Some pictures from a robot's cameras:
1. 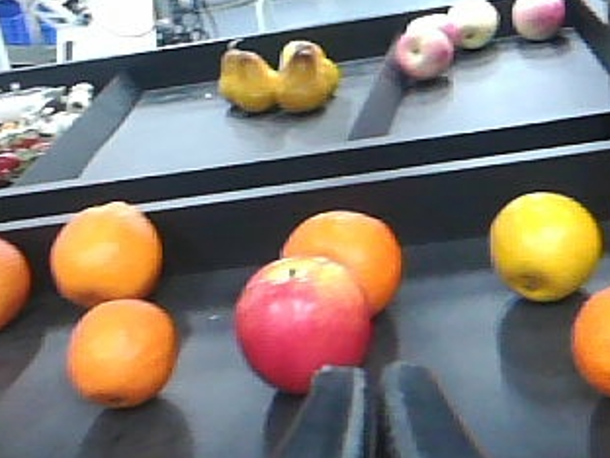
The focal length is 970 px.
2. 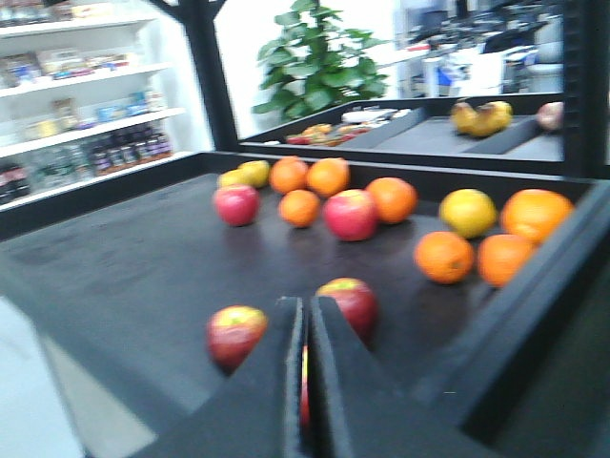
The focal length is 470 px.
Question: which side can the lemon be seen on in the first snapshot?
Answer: Right

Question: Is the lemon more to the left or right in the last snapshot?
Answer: Right

